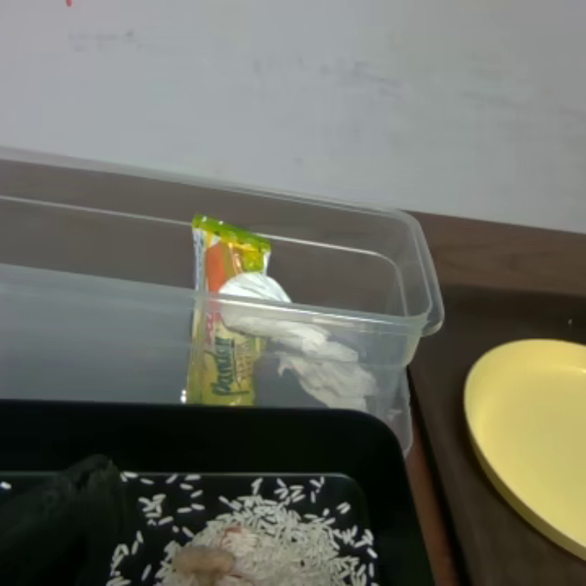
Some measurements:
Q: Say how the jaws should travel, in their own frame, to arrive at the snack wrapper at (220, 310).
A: 6.4 centimetres to the left, 4.3 centimetres down, 14.6 centimetres forward.
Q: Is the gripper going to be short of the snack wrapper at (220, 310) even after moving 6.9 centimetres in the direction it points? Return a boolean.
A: True
